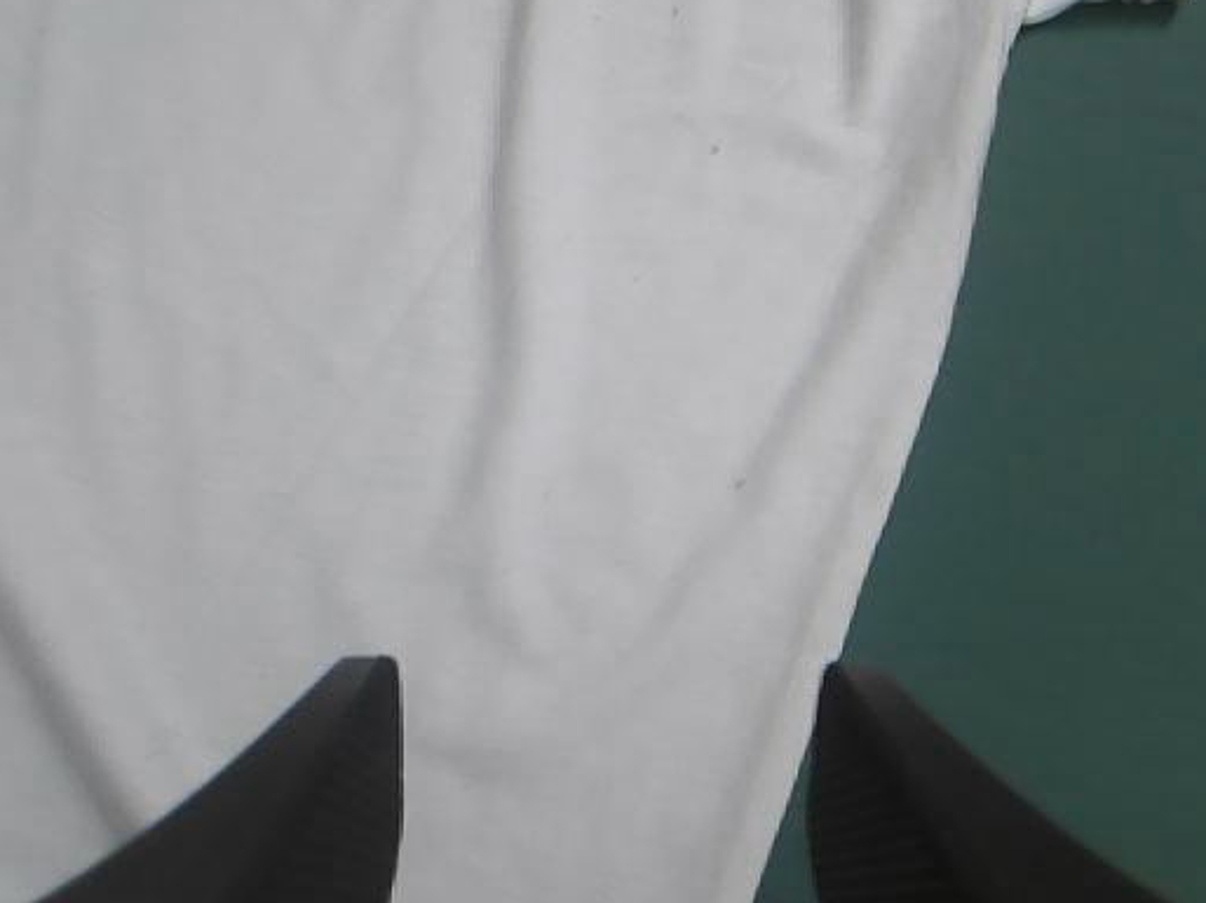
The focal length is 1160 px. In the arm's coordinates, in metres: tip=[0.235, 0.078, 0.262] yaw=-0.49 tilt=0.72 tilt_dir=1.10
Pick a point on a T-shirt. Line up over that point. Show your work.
T-shirt: at (432, 352)
Spot straight below the gripper: (605, 819)
Error right in the image ≈ -0.052 m
Error up in the image ≈ 0.127 m
Image right, in the arm's axes = (cos(yaw), sin(yaw)) = (cos(-0.49), sin(-0.49)) = (0.882, -0.471)
Image up, in the arm's axes = (-sin(yaw), cos(yaw)) = (0.471, 0.882)
Move = error right × image right + error up × image up = -0.052 × (0.882, -0.471) + 0.127 × (0.471, 0.882) = (0.014, 0.137) m
Goal = tip + move = (0.235, 0.078) + (0.014, 0.137) = (0.249, 0.215) m
Distance to move = √(0.014² + 0.137²) = 0.138 m
Lined up to begin with (within 0.02 m)? 0.138 ≥ 0.02, so no
